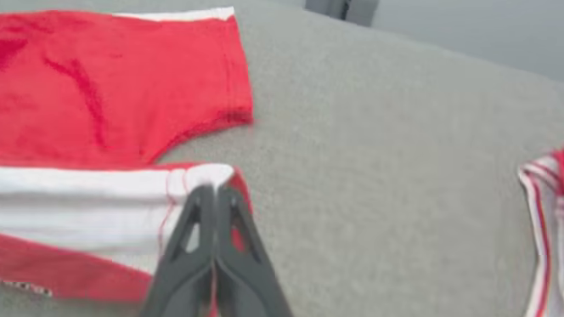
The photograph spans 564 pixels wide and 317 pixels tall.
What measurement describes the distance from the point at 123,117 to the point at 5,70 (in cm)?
11.5

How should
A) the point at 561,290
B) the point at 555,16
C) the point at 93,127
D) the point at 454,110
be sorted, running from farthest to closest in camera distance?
the point at 555,16 → the point at 454,110 → the point at 93,127 → the point at 561,290

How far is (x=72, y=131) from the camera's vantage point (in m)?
0.271

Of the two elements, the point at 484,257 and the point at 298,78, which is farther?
the point at 298,78

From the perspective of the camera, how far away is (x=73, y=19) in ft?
1.069

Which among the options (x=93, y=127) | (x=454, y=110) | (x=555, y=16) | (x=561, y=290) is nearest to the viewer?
(x=561, y=290)

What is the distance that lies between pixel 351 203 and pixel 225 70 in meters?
0.137

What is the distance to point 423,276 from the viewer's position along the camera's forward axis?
0.254 meters

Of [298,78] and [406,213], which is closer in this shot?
[406,213]

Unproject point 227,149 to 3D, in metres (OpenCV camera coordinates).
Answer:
(-0.039, -0.007, 0.289)

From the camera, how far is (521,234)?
27.9cm

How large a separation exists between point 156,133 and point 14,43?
0.488 feet

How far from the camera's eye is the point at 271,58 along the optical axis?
361mm

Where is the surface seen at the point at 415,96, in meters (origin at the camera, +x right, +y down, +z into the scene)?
(0.103, -0.049, 0.351)

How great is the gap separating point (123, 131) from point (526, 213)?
270 mm

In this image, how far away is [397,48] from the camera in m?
0.398

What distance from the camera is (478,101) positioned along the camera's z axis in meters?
0.357

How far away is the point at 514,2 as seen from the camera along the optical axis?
2.004ft

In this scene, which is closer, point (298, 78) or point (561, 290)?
point (561, 290)

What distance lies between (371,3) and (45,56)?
1.693ft

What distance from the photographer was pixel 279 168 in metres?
0.286

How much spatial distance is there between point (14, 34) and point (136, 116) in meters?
0.135

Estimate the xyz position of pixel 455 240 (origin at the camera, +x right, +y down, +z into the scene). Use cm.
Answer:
(10.5, 5.0, 27.1)
